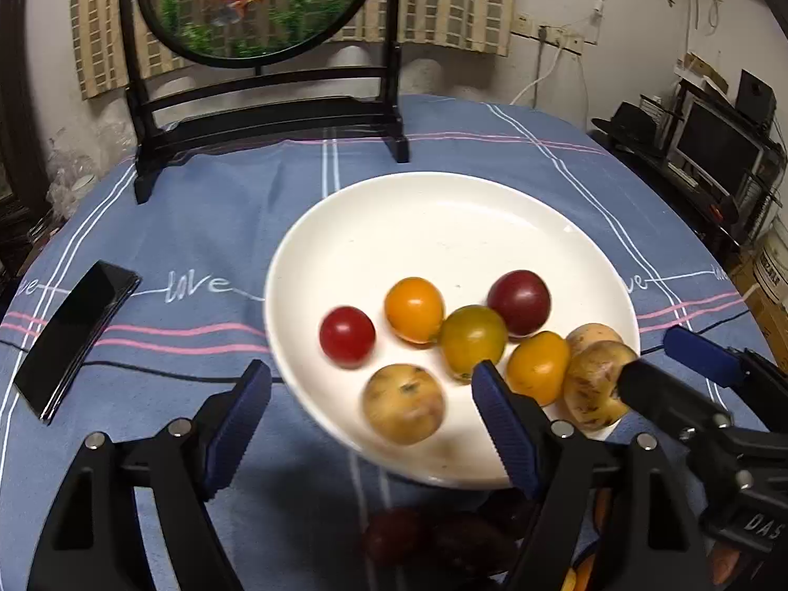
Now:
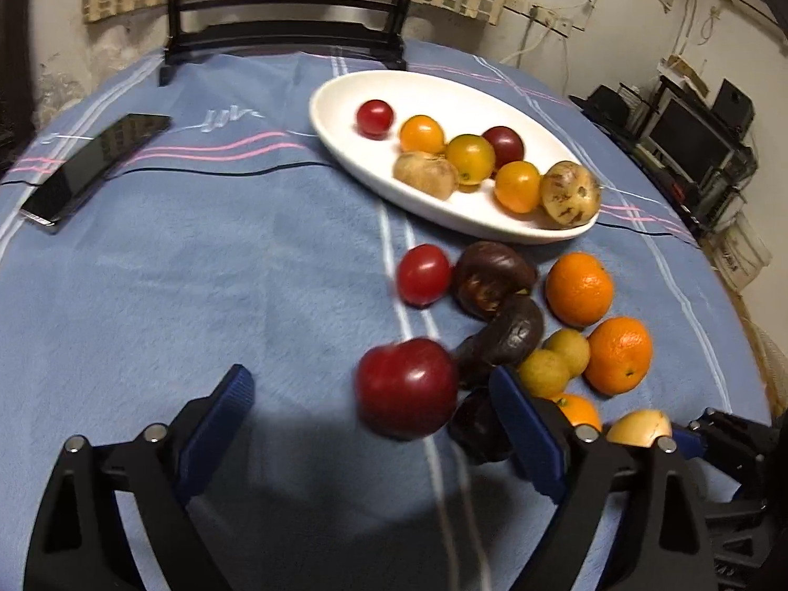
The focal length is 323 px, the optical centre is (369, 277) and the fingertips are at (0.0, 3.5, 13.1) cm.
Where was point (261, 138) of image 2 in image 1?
[217, 331]
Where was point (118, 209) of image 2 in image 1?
[92, 418]
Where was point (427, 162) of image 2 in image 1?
[405, 403]
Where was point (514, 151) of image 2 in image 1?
[535, 310]
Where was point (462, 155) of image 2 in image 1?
[461, 347]
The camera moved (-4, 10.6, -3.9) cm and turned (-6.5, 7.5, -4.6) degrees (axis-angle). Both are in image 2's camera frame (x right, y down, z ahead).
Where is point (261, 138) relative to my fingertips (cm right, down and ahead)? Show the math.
Same point in image 1: (217, 331)
Lens distortion: too large to triangulate
Depth ≈ 21.2 cm
Right of the camera ≈ -7.9 cm
Down from the camera ≈ -10.2 cm
Offset = (right, down, depth) - fingertips = (-7.9, -10.2, 21.2) - (0.0, 3.5, 13.1) = (-7.9, -13.7, 8.1) cm
Between the fingers? no
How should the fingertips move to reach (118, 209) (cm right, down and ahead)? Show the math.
Same point in image 1: (92, 418)
Lens distortion: too large to triangulate
Depth ≈ 16.2 cm
Right of the camera ≈ -16.6 cm
Down from the camera ≈ -4.5 cm
Offset = (right, down, depth) - fingertips = (-16.6, -4.5, 16.2) - (0.0, 3.5, 13.1) = (-16.6, -8.0, 3.1) cm
Between the fingers? no
